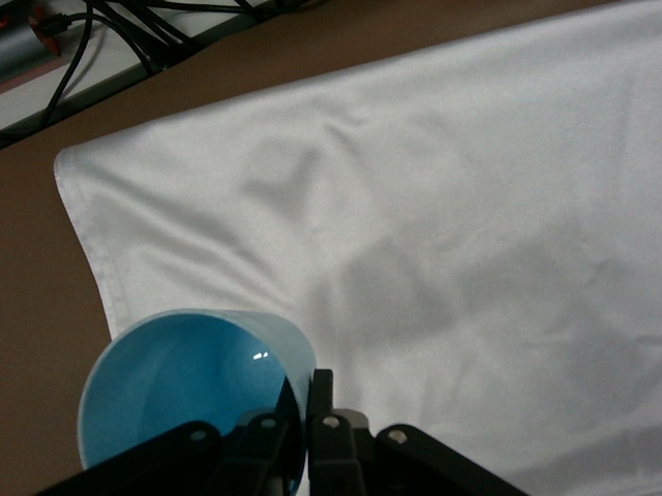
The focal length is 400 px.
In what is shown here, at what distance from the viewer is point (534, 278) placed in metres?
0.288

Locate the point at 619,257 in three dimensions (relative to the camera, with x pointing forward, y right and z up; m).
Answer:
(0.287, 0.206, -0.004)

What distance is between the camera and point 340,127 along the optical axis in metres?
0.300

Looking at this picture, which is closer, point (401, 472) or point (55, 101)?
point (401, 472)

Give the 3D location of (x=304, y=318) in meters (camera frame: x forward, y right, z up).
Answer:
(0.292, -0.022, -0.048)

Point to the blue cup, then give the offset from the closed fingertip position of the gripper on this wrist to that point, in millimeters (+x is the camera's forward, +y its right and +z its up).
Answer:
(177,397), offset (16, -61, -4)

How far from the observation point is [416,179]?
0.297m

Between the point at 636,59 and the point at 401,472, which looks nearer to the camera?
the point at 401,472

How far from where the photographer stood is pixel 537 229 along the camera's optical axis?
29.1 centimetres

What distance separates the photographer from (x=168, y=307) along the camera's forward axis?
0.296 m

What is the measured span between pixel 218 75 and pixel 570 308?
315 mm

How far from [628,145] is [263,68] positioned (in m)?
0.279

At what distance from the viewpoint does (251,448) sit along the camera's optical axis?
101mm

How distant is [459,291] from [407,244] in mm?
51

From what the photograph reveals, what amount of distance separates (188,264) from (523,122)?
271 mm

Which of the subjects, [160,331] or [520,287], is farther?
[520,287]

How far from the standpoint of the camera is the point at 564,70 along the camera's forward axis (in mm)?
298

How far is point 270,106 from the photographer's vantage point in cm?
30.2
